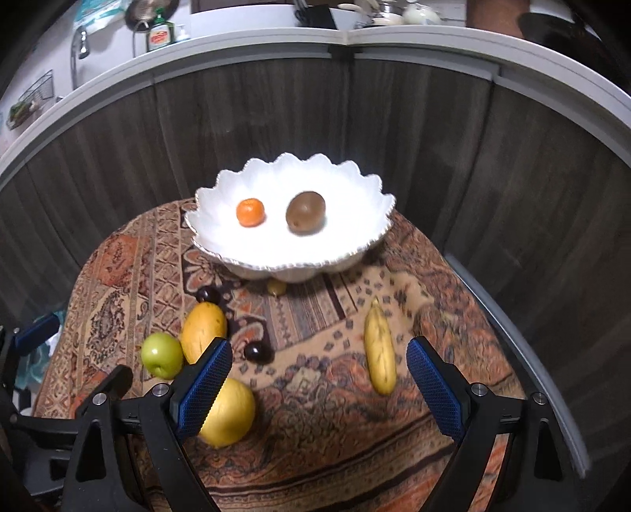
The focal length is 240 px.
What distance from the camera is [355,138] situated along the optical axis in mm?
536

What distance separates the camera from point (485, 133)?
0.241 meters

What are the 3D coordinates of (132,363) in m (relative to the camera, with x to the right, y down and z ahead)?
(-0.220, 0.109, 0.209)

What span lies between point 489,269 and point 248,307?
363 millimetres

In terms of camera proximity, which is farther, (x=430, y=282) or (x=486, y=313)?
(x=486, y=313)

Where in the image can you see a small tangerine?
[250,211]

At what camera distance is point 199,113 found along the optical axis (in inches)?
15.40

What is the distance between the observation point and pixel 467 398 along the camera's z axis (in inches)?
2.46

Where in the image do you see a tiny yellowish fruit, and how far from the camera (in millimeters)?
(277, 286), 276 millimeters

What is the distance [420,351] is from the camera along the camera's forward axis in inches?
3.73

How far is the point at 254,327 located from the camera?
256 mm

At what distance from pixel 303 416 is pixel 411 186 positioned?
1.389 feet

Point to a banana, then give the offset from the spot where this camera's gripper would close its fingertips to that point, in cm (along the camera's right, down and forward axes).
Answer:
(379, 358), offset (5.3, 4.3, 7.7)

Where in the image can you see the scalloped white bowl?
[355,244]

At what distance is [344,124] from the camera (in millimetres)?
549

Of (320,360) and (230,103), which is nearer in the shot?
(320,360)

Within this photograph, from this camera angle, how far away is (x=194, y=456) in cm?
15.3

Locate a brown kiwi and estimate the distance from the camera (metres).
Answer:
(305, 212), 0.321 metres

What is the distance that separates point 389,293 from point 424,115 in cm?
30.7

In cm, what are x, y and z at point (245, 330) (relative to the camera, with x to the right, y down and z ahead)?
(-8.1, 6.5, 25.3)

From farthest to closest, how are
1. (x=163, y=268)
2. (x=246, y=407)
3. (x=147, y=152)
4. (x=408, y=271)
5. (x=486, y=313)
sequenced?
(x=147, y=152) > (x=486, y=313) > (x=163, y=268) > (x=408, y=271) > (x=246, y=407)
